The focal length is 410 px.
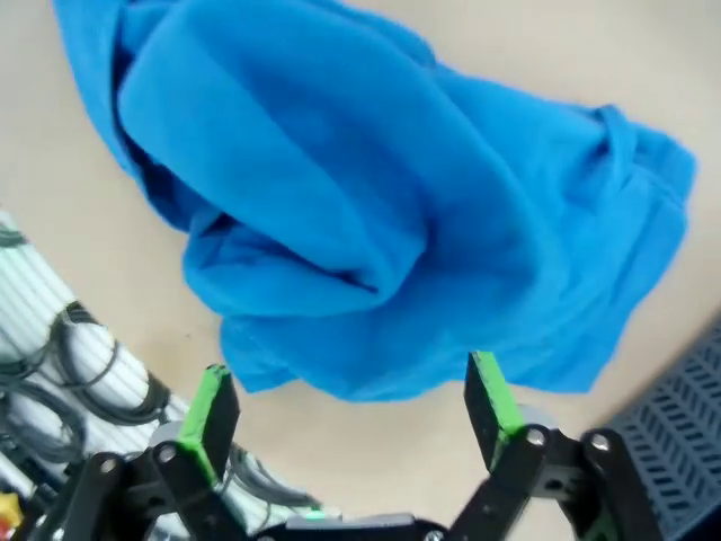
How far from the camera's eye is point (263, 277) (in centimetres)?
16.1

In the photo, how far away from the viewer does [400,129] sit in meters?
0.139

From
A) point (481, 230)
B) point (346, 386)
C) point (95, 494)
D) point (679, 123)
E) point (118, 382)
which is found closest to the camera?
point (95, 494)

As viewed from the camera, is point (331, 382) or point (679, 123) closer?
point (331, 382)

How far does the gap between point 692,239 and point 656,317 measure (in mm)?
63

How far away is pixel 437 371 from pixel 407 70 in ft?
0.403

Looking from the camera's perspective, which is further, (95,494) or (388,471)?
(388,471)

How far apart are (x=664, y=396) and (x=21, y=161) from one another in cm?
51.6

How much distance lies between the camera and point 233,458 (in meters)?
0.474

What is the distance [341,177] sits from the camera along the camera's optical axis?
0.487ft

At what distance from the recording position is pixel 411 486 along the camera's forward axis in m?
0.298

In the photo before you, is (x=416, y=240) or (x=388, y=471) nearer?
(x=416, y=240)

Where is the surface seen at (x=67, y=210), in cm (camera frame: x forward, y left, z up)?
(23.1, 20.5, 4.9)

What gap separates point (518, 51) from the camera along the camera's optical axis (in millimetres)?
191

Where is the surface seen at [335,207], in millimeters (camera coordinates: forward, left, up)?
(147, 9, 26)

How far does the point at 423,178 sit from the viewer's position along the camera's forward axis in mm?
147

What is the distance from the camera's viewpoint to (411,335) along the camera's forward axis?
0.534 feet

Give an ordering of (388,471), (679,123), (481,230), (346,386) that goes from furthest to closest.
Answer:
(388,471) → (679,123) → (346,386) → (481,230)

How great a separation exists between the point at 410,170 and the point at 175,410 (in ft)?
1.457

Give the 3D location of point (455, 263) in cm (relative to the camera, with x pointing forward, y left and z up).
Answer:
(15.7, -3.7, 0.7)

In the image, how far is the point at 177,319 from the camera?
0.255 m

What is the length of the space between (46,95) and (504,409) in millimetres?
323

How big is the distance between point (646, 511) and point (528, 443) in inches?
1.43
